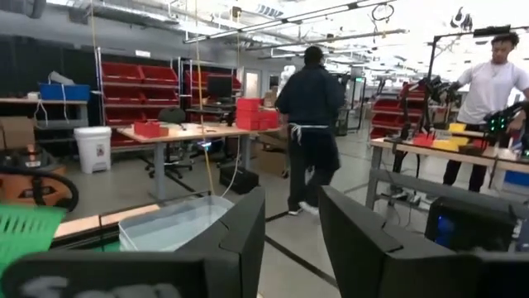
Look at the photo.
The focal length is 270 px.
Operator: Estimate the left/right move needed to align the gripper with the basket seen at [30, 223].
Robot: left: 28.7 centimeters
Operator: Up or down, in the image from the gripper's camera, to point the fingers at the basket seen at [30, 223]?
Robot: down
